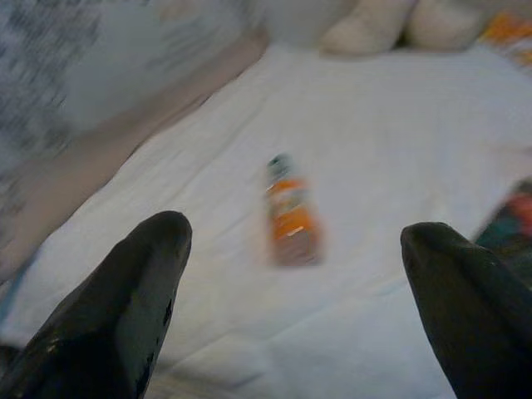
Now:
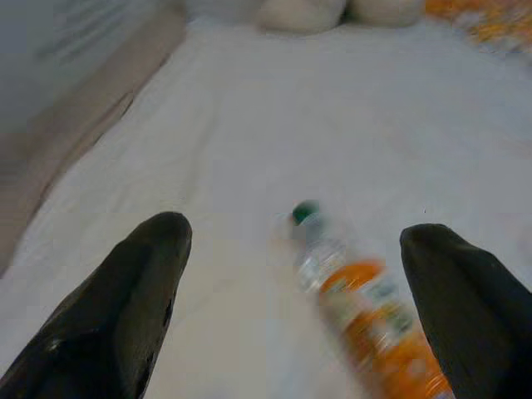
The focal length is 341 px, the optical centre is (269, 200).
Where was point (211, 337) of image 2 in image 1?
[208, 209]
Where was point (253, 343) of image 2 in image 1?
[228, 214]
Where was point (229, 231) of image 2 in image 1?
[240, 170]
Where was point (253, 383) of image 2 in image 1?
[220, 227]
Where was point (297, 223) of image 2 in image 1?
[273, 164]
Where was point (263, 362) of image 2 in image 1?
[229, 222]
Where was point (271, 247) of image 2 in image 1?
[259, 180]
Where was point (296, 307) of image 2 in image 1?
[258, 205]
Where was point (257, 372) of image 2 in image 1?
[224, 224]
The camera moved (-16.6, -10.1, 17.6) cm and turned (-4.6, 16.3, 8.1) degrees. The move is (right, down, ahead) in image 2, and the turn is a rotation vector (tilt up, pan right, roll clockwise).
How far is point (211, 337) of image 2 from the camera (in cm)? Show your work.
Same point in image 1: (208, 209)
Lens distortion: small
With the camera's turn undone = (208, 209) rotated by (4.6, -16.3, -8.1) degrees = (100, 198)
Shift in y = 198 − 337 = -139 px
Pixels from centre = 198 − 200 = -2 px
Depth = (focal length × move down − pixels from centre × move ahead) ÷ shift = (341 × (-10.1) − (-2) × 17.6) ÷ (-139) = (-3444.1 − (-35.2)) ÷ (-139) = -3408.9 ÷ (-139) = 24.5 cm
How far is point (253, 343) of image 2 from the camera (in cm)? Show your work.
Same point in image 1: (228, 214)
Lens distortion: small
With the camera's turn undone = (228, 214) rotated by (4.6, -16.3, -8.1) degrees = (124, 200)
Shift in y = 200 − 343 = -143 px
Pixels from centre = 200 − 200 = 0 px
Depth = (focal length × move down − pixels from centre × move ahead) ÷ shift = (341 × (-10.1) − 0 × 17.6) ÷ (-143) = (-3444.1 − 0) ÷ (-143) = -3444.1 ÷ (-143) = 24.1 cm
